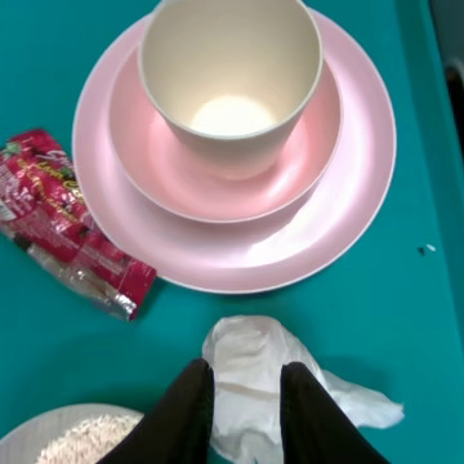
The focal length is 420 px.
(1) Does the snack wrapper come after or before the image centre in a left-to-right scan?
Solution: before
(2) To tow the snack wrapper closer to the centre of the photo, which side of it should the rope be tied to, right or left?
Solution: right
